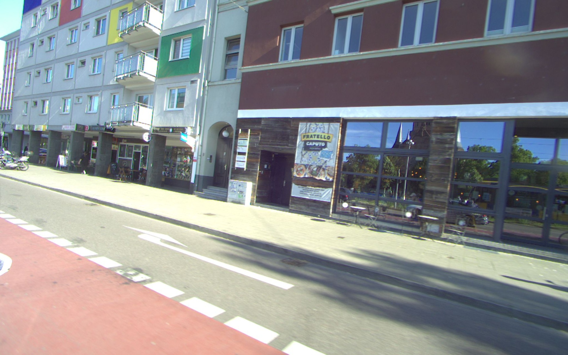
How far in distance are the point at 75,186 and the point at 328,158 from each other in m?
12.2

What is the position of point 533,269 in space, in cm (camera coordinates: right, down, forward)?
(593, 194, 697)

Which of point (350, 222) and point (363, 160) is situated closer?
point (350, 222)

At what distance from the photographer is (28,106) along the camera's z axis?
28.3m

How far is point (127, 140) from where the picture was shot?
2370cm

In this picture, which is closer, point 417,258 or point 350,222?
point 417,258

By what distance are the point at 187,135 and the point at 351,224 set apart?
9893 millimetres

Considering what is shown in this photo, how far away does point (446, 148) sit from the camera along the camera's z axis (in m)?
9.46

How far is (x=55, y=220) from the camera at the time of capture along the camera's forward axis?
6997 millimetres

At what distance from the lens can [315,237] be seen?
26.6 feet

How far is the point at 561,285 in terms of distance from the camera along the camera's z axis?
5.93 m

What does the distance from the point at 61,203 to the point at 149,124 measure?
29.7 feet

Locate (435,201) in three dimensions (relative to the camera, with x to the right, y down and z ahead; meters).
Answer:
(4.92, 0.52, 9.58)

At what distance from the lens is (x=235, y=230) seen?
25.7 ft

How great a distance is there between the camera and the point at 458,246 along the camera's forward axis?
883 centimetres

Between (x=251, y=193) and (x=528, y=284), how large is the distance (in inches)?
399

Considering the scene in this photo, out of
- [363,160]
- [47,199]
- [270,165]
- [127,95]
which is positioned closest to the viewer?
[47,199]

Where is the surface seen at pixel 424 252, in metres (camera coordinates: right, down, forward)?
(3.64, 1.69, 7.63)

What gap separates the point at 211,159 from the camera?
51.9ft

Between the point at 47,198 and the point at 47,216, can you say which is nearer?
the point at 47,216

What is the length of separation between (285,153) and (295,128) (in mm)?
1730

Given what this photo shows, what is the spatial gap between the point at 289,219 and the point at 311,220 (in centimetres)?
97

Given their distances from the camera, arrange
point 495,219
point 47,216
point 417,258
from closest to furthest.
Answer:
point 417,258 < point 47,216 < point 495,219
